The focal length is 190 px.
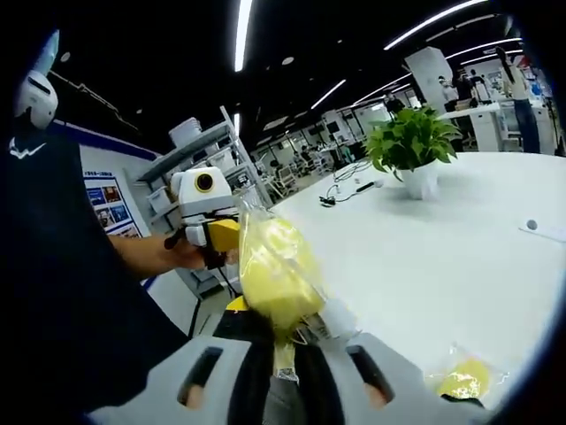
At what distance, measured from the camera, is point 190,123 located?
2024 millimetres

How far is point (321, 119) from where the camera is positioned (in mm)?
5499

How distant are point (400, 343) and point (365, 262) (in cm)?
26.1

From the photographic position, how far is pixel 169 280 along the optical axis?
1.867 metres

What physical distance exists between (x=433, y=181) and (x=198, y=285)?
9.468ft

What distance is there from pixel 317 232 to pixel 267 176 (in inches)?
195.05

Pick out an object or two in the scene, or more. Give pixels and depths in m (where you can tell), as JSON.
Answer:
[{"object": "clear plastic bag", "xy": [278, 274]}, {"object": "potted plant", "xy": [409, 145], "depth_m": 0.463}, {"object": "white table", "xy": [424, 266], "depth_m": 0.313}]

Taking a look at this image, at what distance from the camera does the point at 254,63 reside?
2413 millimetres

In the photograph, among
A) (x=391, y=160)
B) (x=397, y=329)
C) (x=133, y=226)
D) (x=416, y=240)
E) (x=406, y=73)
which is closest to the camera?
(x=397, y=329)

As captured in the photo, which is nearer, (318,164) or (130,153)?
(130,153)

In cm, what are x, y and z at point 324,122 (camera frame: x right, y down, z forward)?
(126.7, -275.3, 538.2)

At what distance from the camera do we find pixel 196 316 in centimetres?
191.7

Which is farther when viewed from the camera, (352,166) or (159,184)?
(159,184)

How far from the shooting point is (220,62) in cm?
203.1

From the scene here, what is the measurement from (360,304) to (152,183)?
10.638 ft

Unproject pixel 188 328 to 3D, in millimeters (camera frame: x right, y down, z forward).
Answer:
(-1102, 1371, 1627)

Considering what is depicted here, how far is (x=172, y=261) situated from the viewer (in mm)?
288

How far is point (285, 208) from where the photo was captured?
1.423 meters
